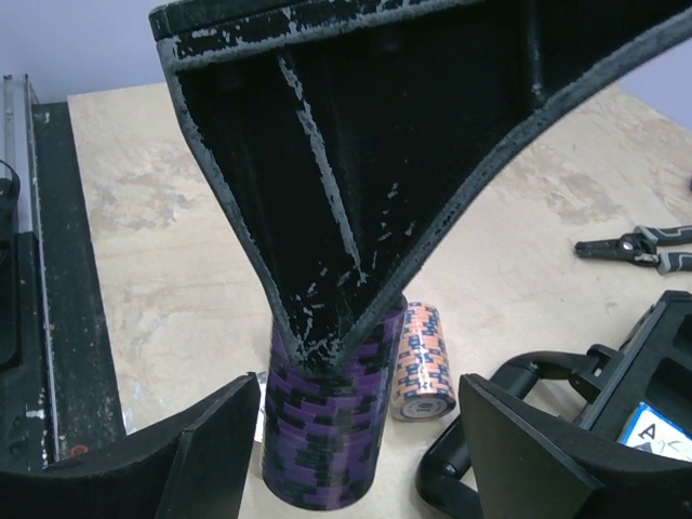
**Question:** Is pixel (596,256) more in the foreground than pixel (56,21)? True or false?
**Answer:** true

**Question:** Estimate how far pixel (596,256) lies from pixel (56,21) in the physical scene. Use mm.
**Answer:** 605 millimeters

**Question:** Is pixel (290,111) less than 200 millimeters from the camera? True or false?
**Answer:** true

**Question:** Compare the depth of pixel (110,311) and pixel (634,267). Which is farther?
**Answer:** pixel (634,267)

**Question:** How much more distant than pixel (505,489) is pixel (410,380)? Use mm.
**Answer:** 183 millimeters

